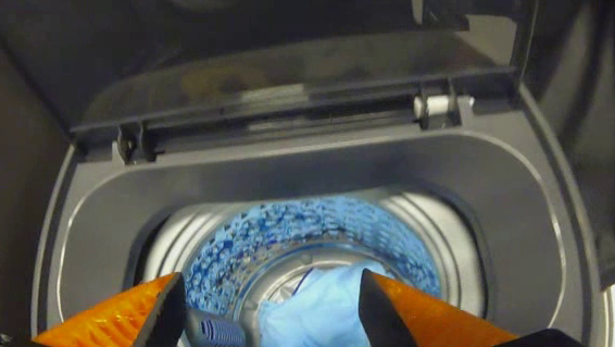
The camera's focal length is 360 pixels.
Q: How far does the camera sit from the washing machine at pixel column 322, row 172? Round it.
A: 26 cm
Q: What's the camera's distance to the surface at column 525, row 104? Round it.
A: 22 cm
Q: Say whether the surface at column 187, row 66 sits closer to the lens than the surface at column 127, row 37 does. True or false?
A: false
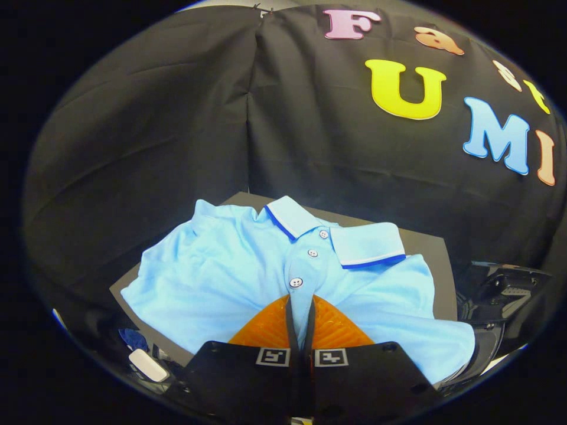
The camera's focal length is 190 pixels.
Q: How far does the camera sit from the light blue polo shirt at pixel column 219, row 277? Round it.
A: 17 cm
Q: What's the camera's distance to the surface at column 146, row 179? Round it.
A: 54 cm
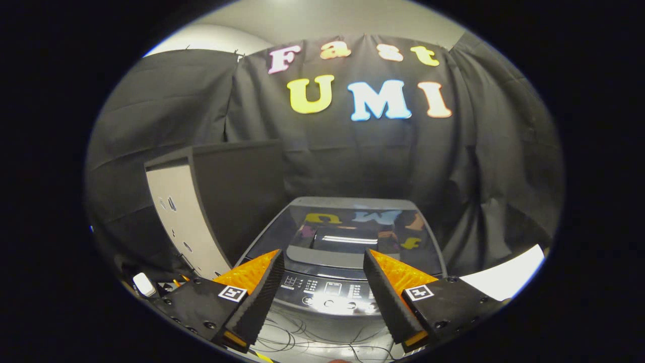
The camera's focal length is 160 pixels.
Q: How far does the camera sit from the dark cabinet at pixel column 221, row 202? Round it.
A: 27 cm
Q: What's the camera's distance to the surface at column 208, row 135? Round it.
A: 84 cm
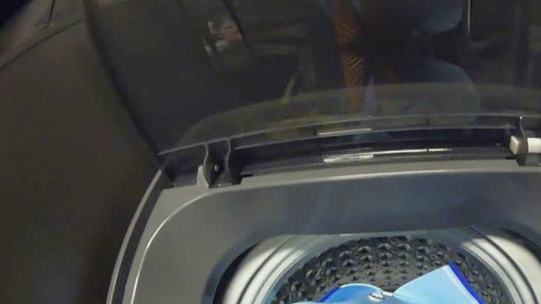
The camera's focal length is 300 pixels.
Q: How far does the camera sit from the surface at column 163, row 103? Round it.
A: 23 cm
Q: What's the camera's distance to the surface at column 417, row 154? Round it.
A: 20 cm
